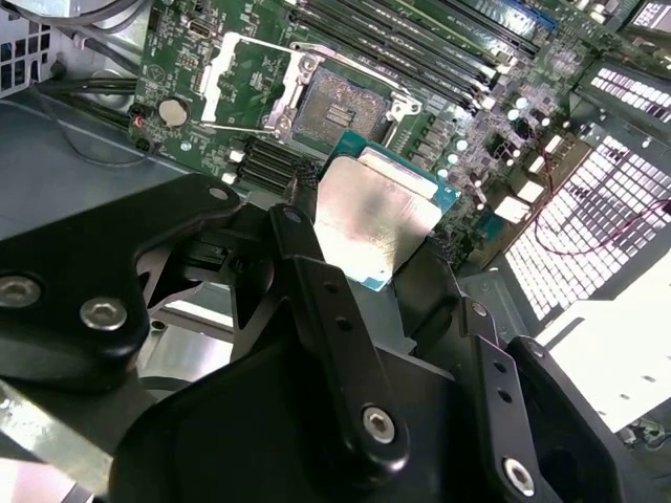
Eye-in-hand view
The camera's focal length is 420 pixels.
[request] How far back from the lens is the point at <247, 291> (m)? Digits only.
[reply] 0.109
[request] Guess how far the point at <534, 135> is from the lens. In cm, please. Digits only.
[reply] 30.6
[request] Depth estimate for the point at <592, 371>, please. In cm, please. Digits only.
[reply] 51.0
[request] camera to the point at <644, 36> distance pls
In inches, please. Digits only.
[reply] 9.4
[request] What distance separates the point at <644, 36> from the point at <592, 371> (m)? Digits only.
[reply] 0.411
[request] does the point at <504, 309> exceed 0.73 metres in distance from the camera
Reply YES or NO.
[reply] NO.
